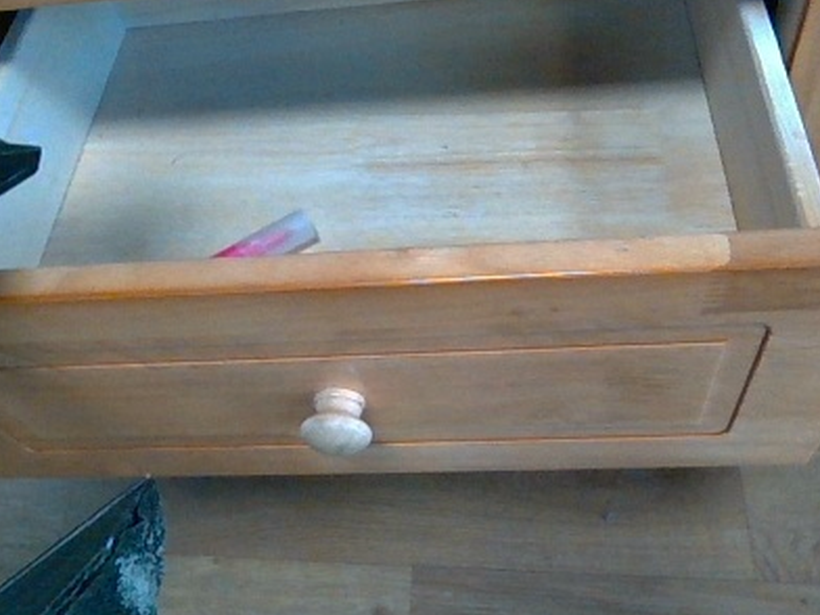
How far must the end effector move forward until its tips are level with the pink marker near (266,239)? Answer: 280 millimetres
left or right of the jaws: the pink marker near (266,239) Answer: Left
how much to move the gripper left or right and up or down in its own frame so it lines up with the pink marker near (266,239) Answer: Left by 81 millimetres / down by 96 millimetres
